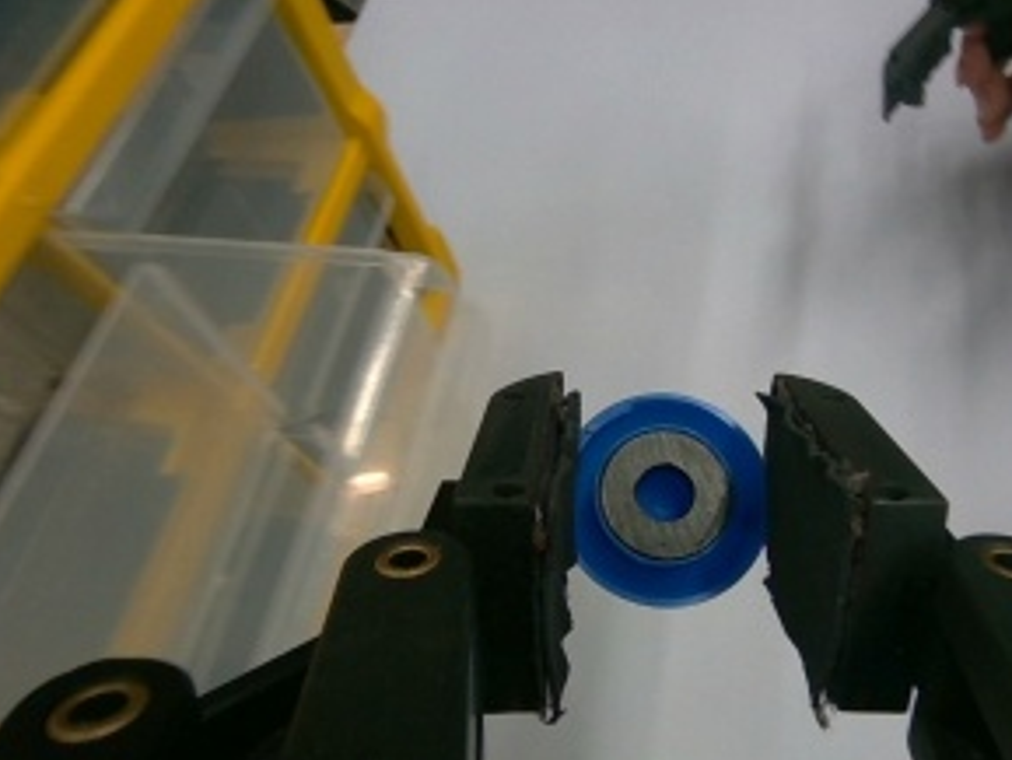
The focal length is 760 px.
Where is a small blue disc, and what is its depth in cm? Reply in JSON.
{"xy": [663, 579], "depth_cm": 8.9}
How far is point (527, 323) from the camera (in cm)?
39.7
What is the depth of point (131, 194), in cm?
19.6
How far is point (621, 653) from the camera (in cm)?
31.0
